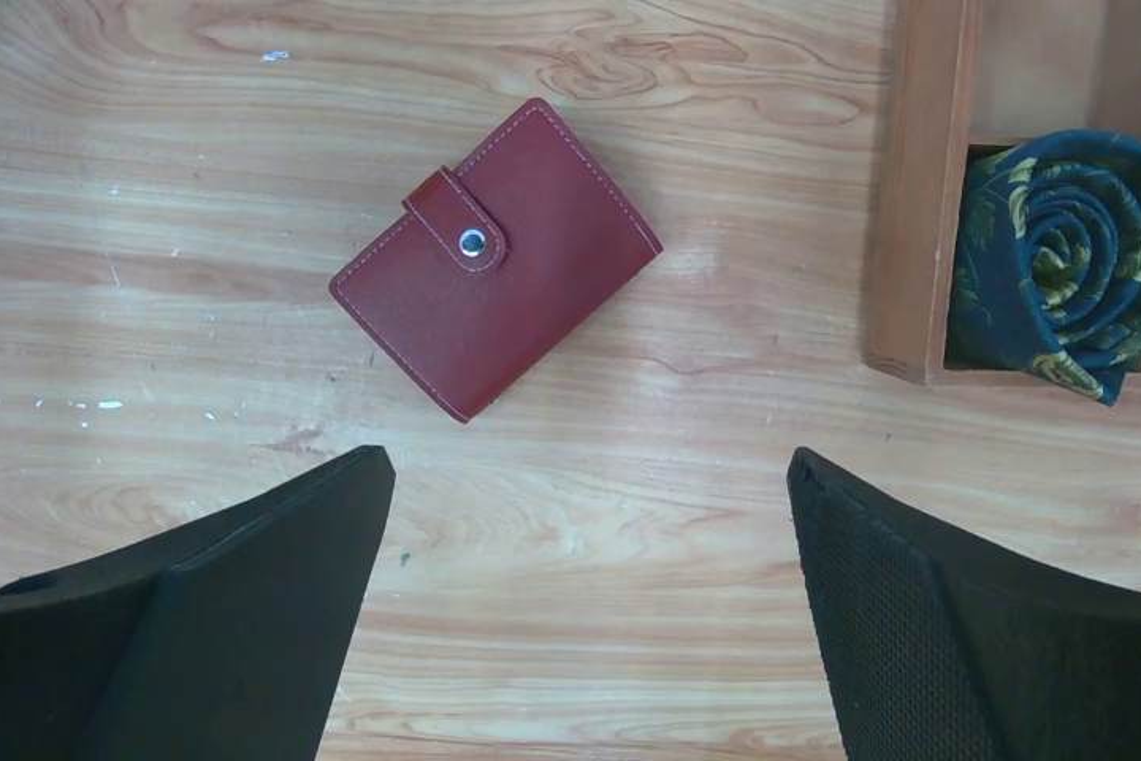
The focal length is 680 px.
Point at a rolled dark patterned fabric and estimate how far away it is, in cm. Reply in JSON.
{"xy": [1072, 263], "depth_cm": 25.4}
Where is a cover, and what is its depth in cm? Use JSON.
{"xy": [495, 259], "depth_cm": 24.4}
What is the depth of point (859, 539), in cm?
10.5
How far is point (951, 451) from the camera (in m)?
0.31
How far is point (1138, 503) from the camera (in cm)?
32.0
